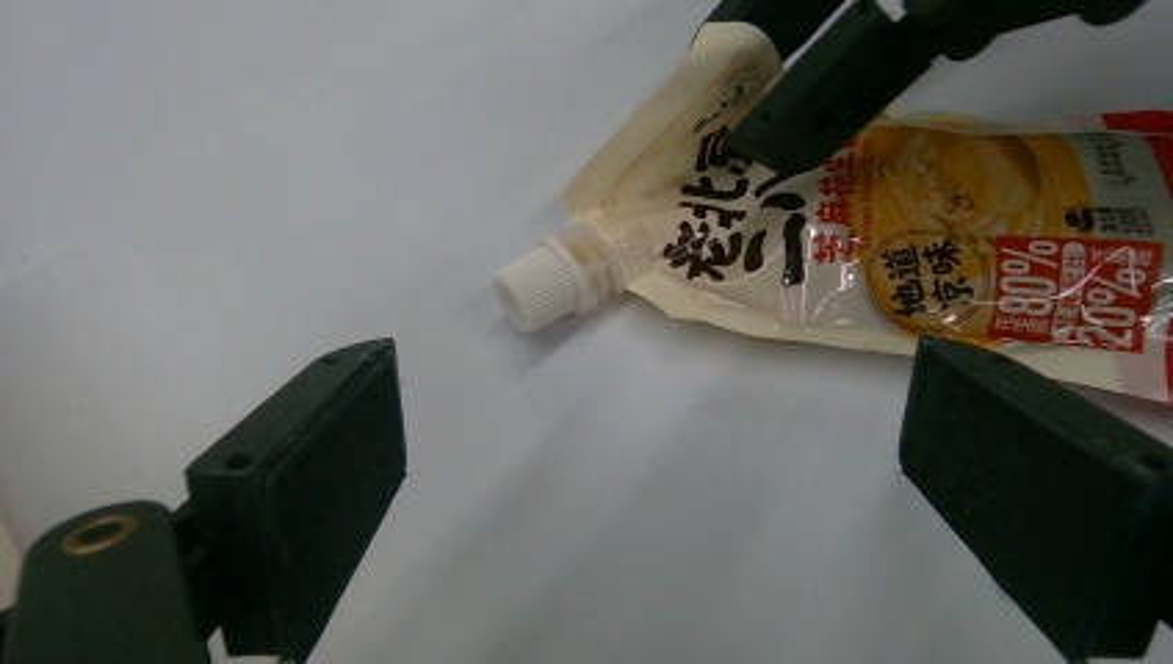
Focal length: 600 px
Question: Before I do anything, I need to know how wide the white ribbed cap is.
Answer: 2.1 centimeters

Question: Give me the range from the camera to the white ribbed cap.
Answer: 14.2 centimeters

